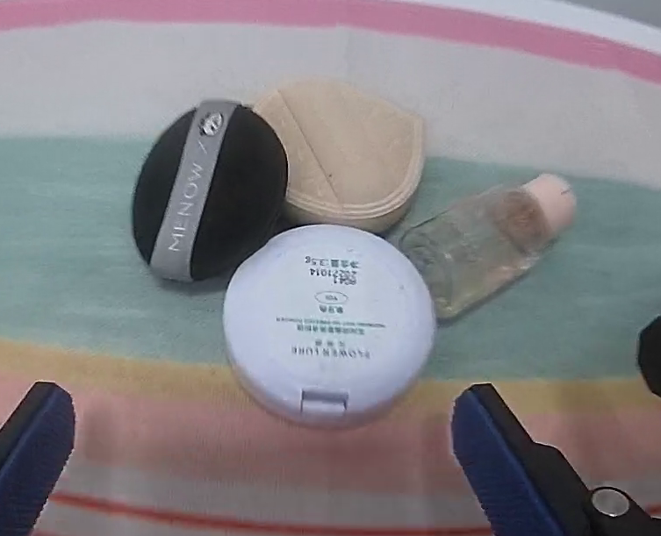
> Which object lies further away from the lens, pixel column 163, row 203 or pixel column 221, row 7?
pixel column 221, row 7
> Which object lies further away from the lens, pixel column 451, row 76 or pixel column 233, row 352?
pixel column 451, row 76
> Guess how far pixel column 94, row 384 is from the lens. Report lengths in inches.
roughly 5.4 inches
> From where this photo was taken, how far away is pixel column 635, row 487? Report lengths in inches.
roughly 5.3 inches
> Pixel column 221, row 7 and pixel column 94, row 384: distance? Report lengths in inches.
roughly 7.5 inches
